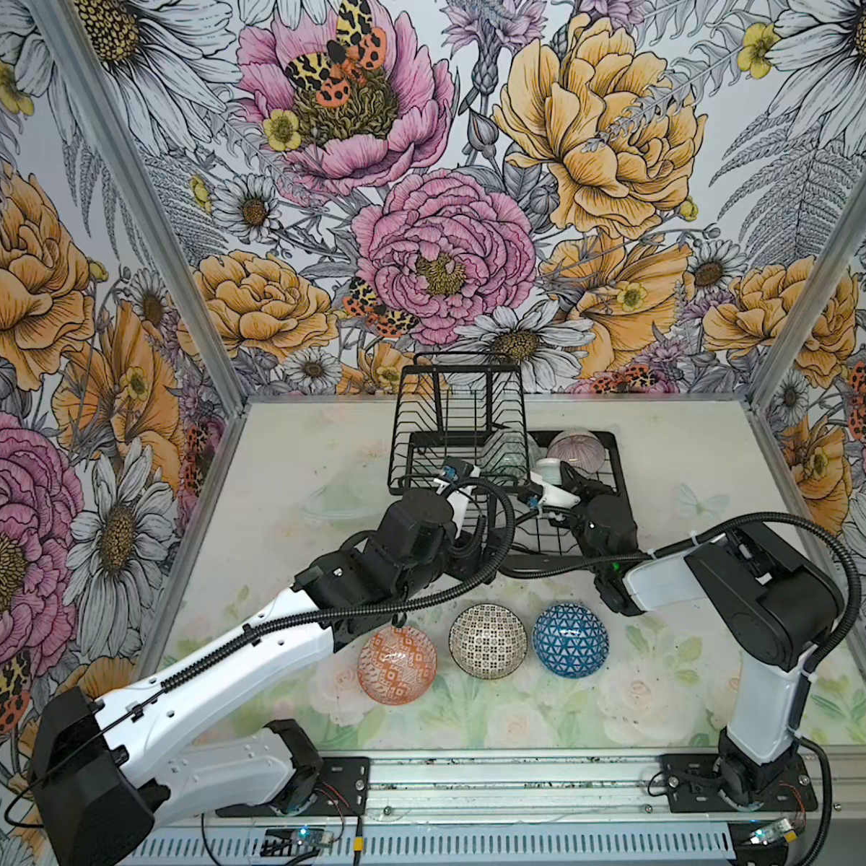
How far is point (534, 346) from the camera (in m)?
1.179
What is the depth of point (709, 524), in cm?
103.5
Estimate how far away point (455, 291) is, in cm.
107.4
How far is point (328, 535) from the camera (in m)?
1.020
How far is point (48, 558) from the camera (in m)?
0.727
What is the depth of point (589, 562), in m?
0.801
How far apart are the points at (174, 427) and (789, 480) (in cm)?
124.4
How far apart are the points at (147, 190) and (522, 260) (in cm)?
64.0
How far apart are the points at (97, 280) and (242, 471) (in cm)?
43.4
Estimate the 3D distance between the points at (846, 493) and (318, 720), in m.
0.979
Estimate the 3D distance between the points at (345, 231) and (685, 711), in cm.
96.6
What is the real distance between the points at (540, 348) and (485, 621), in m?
0.588
